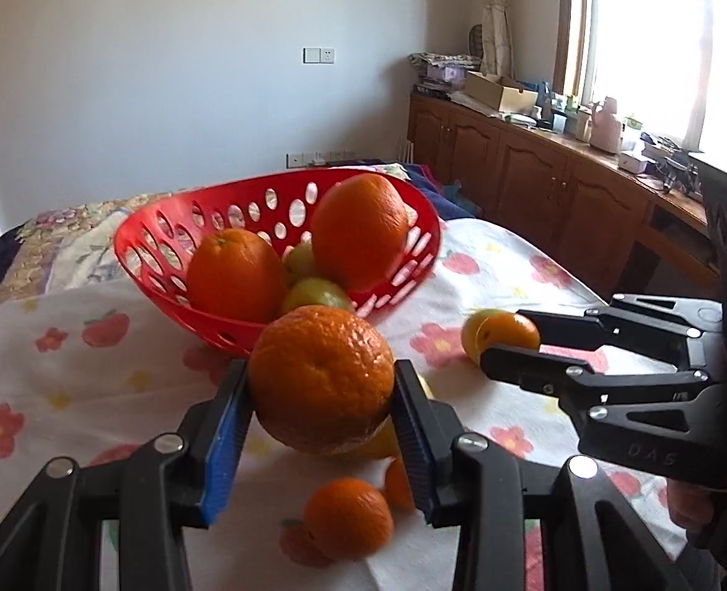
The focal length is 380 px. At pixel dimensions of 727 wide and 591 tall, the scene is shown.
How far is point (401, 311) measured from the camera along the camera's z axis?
0.36 m

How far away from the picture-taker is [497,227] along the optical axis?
52.1 cm

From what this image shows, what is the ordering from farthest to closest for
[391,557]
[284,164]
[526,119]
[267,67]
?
[284,164]
[267,67]
[526,119]
[391,557]

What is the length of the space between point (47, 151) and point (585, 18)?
9.402 feet

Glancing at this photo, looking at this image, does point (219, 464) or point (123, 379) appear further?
point (123, 379)

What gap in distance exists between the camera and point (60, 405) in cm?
21.5

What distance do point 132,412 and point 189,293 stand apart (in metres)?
0.10

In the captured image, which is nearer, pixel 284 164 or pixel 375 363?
pixel 375 363

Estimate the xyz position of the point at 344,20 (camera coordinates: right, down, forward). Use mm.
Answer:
(-65, -1457, 1651)

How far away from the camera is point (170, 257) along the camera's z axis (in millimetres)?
301

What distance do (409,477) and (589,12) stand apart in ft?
7.31

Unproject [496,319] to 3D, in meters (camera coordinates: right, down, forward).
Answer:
(0.104, 0.019, 0.284)

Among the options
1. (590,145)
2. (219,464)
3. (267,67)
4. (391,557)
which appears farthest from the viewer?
(267,67)

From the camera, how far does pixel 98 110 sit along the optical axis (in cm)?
138.3

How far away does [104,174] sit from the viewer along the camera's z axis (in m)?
1.59

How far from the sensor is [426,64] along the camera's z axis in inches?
73.32

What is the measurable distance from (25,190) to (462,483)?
2319mm

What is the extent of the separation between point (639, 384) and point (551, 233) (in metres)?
1.53

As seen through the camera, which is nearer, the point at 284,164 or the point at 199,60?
the point at 199,60

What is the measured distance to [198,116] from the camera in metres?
1.66

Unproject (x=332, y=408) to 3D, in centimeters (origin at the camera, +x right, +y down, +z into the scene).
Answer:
(-0.8, 3.0, 9.8)

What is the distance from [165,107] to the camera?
155.0 cm

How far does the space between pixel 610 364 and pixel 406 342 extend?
211mm
